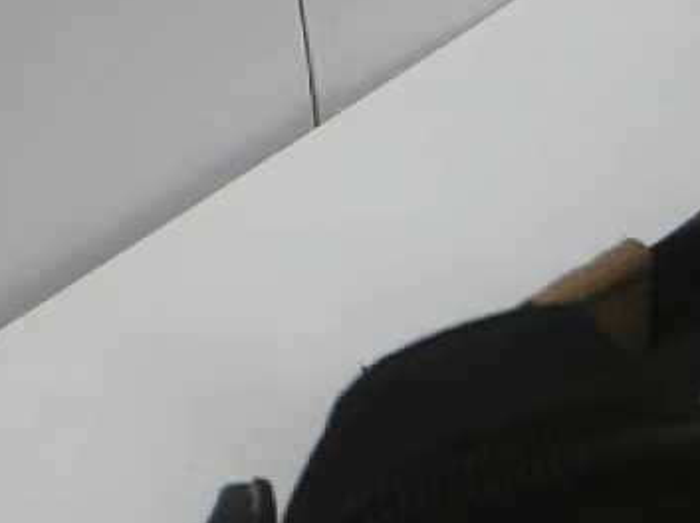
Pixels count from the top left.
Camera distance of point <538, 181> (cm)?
54.8 centimetres
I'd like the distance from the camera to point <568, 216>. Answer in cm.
51.8 centimetres
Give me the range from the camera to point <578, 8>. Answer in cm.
72.4 centimetres
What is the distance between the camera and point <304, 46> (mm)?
597 millimetres
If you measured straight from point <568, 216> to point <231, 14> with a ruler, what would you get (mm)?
213 millimetres
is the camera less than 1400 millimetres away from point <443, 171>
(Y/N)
Y
